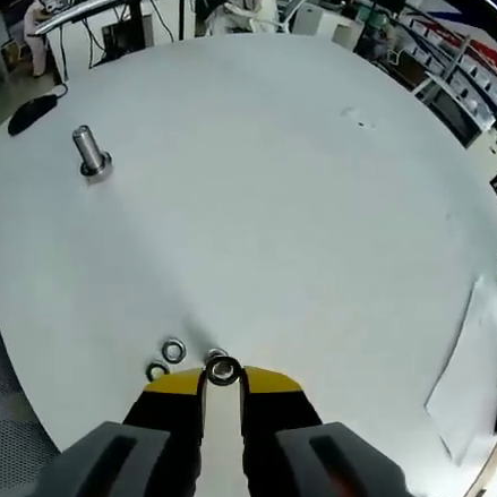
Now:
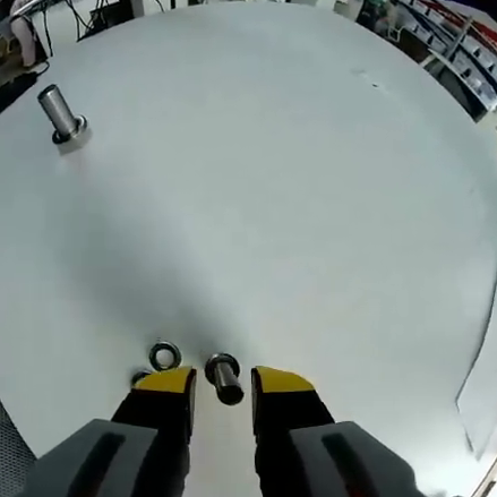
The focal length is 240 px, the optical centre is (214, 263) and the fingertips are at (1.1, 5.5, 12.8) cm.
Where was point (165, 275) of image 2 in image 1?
[175, 288]
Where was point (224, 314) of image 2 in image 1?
[220, 320]
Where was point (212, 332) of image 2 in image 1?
[211, 333]
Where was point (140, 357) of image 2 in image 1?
[154, 349]
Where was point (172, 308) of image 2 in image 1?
[180, 313]
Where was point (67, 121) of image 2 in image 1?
[94, 157]
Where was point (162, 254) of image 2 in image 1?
[172, 271]
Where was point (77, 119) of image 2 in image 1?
[103, 155]
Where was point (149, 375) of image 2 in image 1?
[161, 368]
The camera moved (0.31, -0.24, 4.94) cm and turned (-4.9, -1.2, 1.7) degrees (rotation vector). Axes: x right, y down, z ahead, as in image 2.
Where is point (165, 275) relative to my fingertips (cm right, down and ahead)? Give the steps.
Same point in image 1: (175, 288)
Lens distortion: small
Without the rotation = (175, 288) rotated by (4.9, 1.2, -1.7) degrees = (181, 268)
Disparity in x = 181 - 165 = 16 px
Pixels from centre = 181 - 214 = -33 px
Depth = (focal length * move right - pixels from centre * move ahead) / disparity = (240 * 0.31 - (-33) * 4.94) / 16 = (74.4 - (-163.02)) / 16 = 237.42 / 16 = 14.8 cm
Right of the camera = (x - centre x) * depth / focal length = (165 - 214) * 14.8 / 240 = -3.0 cm
Down from the camera = (y - centre y) * depth / focal length = (275 - 263) * 14.8 / 240 = 0.7 cm
From the fingertips = (right, down, depth) - fingertips = (-3.0, 0.7, 14.8) - (1.1, 5.5, 12.8) = (-4.1, -4.8, 2.0) cm
Would closing now pinch that exact spot? no
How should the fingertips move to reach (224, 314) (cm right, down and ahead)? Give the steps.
Same point in image 1: (220, 320)
Lens distortion: small
Without the rotation = (220, 320) rotated by (4.9, 1.2, -1.7) degrees = (226, 298)
Disparity in y = 298 - 314 = -16 px
Pixels from centre = 298 - 263 = 35 px
Depth = (focal length * move down - pixels from centre * move ahead) / disparity = (240 * (-0.24) - 35 * 4.94) / (-16) = (-57.6 - 172.9) / (-16) = -230.5 / (-16) = 14.4 cm
Right of the camera = (x - centre x) * depth / focal length = (224 - 214) * 14.4 / 240 = 0.6 cm
Down from the camera = (y - centre y) * depth / focal length = (314 - 263) * 14.4 / 240 = 3.1 cm
From the fingertips = (right, down, depth) - fingertips = (0.6, 3.1, 14.4) - (1.1, 5.5, 12.8) = (-0.5, -2.4, 1.6) cm
Would closing now pinch that exact spot? no
